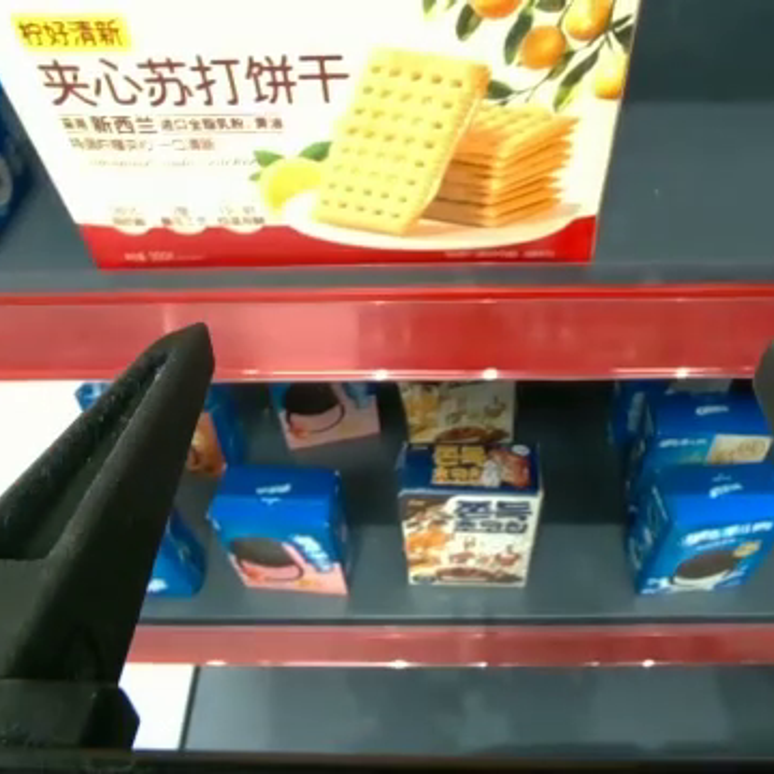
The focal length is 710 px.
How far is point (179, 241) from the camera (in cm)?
28.2
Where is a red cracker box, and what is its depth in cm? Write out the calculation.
Pixel: (267, 132)
Opposite edges: (31, 134), (613, 134)
Size in the image = 613 − 31 = 582 px
Physical size ≈ 20.3 cm
Depth = focal length × physical size / size in the image = 710 × 20.3 / 582 = 24.8 cm
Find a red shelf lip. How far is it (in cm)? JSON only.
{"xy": [579, 332], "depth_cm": 29.5}
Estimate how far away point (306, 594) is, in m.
0.63
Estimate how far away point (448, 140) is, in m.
0.24
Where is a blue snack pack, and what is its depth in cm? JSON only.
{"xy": [717, 508], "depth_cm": 53.5}
